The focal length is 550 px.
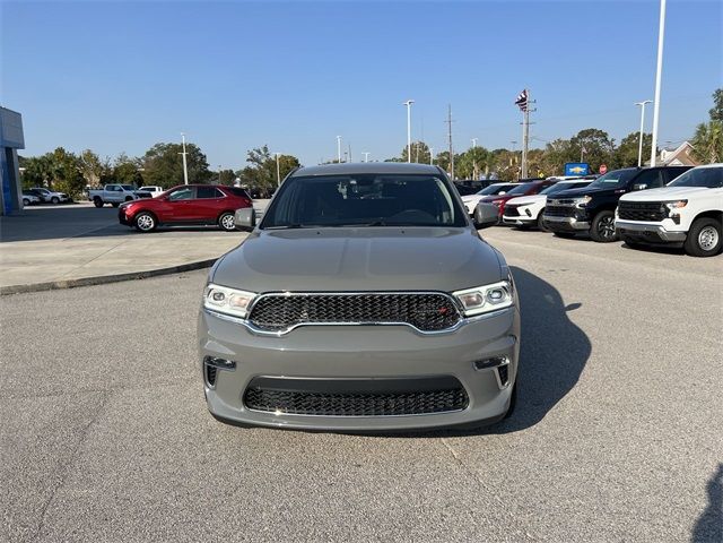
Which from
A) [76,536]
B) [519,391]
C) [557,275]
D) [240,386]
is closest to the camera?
[76,536]

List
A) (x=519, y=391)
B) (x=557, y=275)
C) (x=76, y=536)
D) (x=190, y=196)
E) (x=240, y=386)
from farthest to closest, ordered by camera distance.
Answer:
(x=190, y=196) > (x=557, y=275) > (x=519, y=391) > (x=240, y=386) > (x=76, y=536)

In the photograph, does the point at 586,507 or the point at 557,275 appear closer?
the point at 586,507

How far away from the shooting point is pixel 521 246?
1393cm

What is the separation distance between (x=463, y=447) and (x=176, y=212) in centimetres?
1826

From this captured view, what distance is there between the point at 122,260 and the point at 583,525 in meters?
11.0

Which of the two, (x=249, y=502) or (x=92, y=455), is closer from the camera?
(x=249, y=502)

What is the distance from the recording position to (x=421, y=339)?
9.50 feet

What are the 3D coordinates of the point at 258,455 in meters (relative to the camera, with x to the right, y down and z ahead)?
(-0.62, 1.10, 3.27)

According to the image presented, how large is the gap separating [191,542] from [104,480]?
2.76ft

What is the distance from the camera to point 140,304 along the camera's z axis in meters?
7.57

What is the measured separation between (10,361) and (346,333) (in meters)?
3.97

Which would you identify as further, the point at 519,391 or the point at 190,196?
the point at 190,196

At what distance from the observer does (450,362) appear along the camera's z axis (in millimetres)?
2895

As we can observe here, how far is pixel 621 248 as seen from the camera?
42.7 ft

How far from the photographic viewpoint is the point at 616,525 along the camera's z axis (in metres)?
2.58

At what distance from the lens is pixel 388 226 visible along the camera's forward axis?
13.9 feet

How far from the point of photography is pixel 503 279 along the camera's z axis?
324 cm

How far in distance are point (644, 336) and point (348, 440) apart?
369 cm

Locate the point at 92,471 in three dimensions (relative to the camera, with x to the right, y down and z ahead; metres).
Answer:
(-1.54, 1.14, 3.13)

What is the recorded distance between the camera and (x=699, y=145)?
163 feet

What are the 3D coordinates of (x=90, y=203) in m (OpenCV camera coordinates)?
(-30.41, -7.68, 61.56)

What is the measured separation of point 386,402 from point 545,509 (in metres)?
0.93
